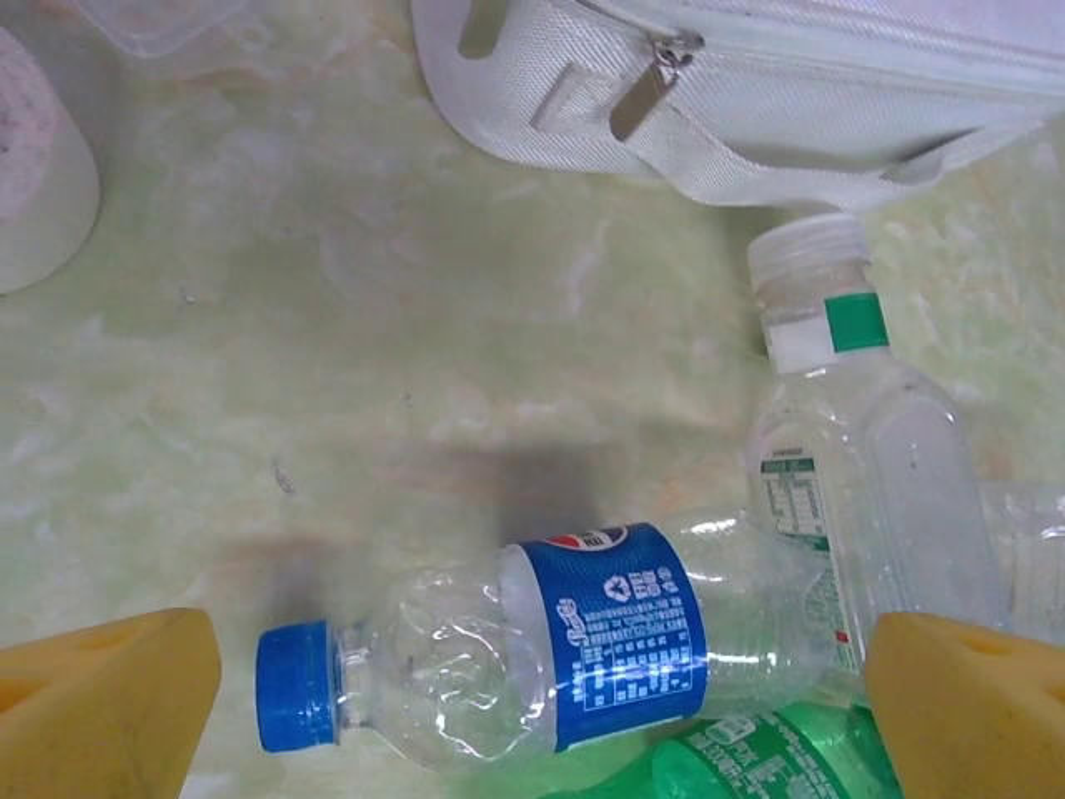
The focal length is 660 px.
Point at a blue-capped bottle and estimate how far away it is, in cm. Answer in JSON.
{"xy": [563, 641], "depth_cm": 16.1}
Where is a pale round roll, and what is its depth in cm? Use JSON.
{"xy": [50, 182], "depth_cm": 16.0}
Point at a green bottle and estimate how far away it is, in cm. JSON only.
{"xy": [804, 749], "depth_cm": 18.6}
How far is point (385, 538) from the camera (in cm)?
20.4
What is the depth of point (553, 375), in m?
0.23
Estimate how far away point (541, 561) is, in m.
0.17
